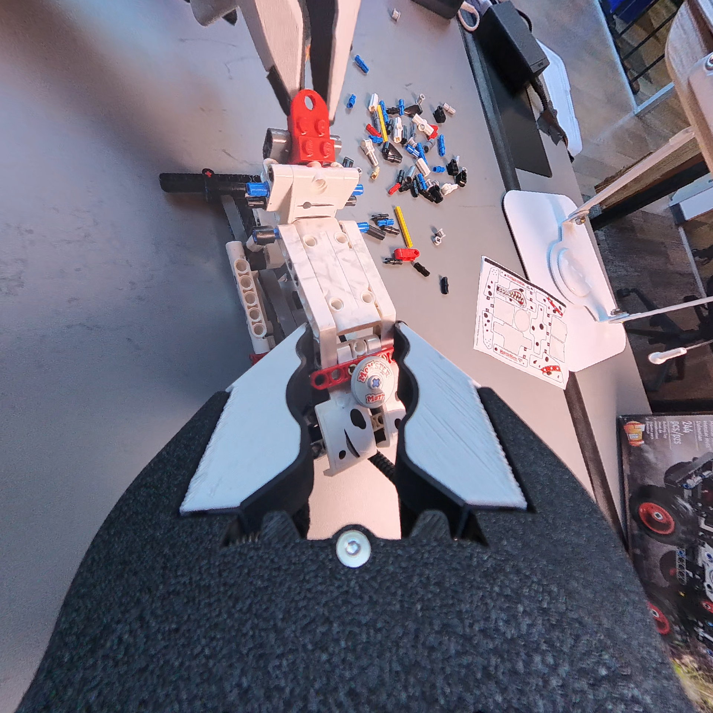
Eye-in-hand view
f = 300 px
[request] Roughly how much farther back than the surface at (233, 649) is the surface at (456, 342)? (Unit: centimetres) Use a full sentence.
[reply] Along the viewing axis, the surface at (456, 342) lies beyond the surface at (233, 649) by 23.3 cm.
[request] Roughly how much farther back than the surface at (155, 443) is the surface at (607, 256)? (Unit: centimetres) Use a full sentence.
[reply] Along the viewing axis, the surface at (607, 256) lies beyond the surface at (155, 443) by 179.7 cm.
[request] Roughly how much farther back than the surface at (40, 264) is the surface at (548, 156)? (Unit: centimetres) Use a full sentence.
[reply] Along the viewing axis, the surface at (548, 156) lies beyond the surface at (40, 264) by 26.9 cm.
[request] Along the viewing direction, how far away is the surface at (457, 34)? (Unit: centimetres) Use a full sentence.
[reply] In this image, the depth of the surface at (457, 34) is roughly 38.7 cm.
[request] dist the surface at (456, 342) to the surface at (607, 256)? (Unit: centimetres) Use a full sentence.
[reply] The vector from the surface at (456, 342) to the surface at (607, 256) has a length of 237.9 cm.
